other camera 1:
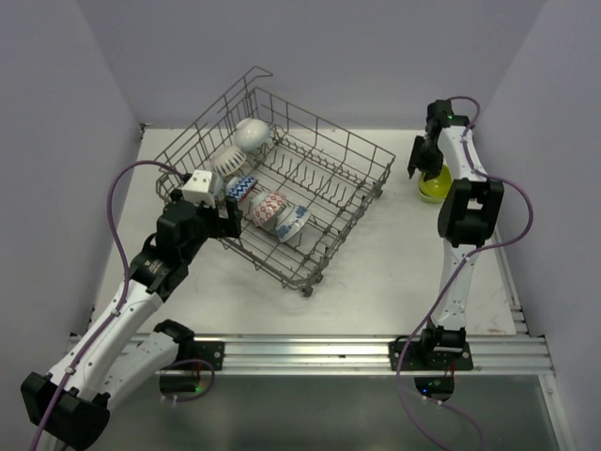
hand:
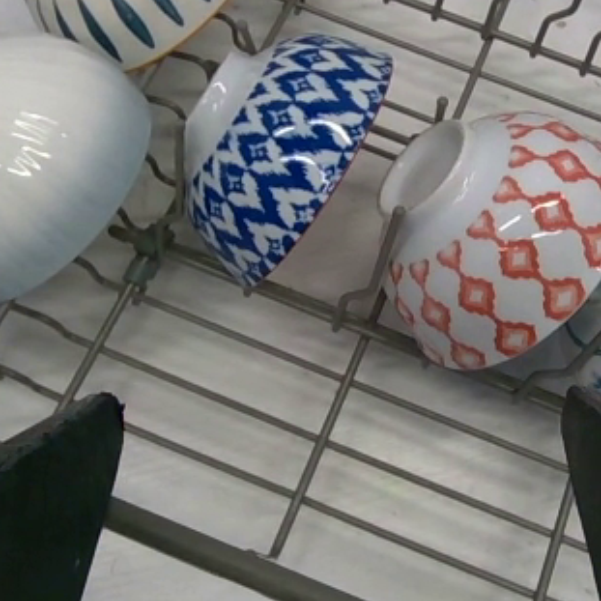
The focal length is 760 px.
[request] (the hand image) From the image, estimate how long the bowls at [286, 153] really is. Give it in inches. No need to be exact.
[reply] 4 inches
